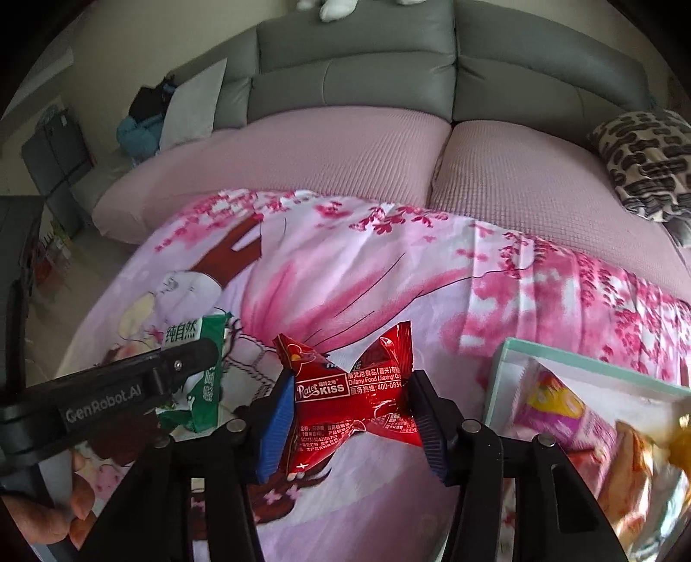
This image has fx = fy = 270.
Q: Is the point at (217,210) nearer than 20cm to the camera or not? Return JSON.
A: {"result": false}
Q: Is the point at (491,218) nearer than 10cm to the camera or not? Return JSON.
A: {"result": false}
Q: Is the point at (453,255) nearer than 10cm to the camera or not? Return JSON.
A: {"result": false}
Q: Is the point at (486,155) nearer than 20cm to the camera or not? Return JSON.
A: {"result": false}
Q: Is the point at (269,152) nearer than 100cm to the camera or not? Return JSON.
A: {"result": true}
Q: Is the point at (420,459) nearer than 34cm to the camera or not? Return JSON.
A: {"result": true}
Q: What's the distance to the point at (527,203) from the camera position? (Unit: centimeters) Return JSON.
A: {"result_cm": 28.4}
